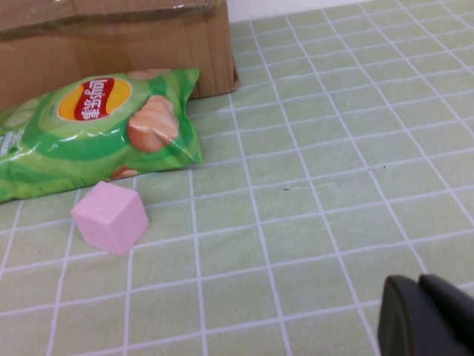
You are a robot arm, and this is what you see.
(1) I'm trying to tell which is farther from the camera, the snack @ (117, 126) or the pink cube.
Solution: The snack
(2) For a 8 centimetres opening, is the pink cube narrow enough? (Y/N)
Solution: Y
